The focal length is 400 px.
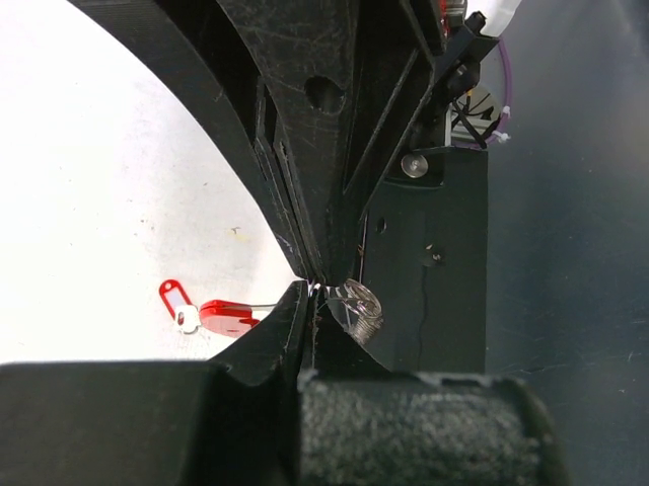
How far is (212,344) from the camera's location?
39.0cm

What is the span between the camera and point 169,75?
83mm

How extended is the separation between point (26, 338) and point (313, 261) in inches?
15.21

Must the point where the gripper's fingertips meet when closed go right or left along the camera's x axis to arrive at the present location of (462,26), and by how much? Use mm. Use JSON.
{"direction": "right", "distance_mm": 119}

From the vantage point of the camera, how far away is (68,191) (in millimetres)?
419

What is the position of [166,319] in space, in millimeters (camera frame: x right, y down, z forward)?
(-154, 71, 393)

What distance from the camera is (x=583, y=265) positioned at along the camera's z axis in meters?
0.440

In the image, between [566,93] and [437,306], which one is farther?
[566,93]

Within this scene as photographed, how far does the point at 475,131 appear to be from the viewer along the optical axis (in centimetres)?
47.0

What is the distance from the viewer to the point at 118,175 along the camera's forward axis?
42.7cm

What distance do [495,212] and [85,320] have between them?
44.6 centimetres

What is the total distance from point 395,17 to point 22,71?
0.542 metres

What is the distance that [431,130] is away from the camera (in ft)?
1.506

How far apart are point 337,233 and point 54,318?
1.270 feet

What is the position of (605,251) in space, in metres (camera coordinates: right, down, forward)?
(0.321, 0.005, 0.446)

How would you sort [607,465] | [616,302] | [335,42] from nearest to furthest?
1. [335,42]
2. [607,465]
3. [616,302]

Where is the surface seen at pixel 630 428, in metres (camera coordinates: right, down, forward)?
(0.311, 0.183, 0.399)

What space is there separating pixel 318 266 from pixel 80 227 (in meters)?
0.376

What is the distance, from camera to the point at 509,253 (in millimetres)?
437

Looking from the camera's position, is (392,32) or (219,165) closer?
(392,32)

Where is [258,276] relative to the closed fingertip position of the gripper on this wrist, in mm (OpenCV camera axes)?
(-61, 13, 262)

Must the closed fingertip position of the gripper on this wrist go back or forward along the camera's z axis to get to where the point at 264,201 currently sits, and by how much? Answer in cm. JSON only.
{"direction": "back", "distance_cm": 3.2}

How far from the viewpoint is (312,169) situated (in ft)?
0.299

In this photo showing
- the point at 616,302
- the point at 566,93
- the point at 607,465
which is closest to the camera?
the point at 607,465

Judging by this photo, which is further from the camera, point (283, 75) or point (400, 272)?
point (400, 272)

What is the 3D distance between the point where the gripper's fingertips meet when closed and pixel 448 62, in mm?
288

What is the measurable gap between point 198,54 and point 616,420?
50.4 cm
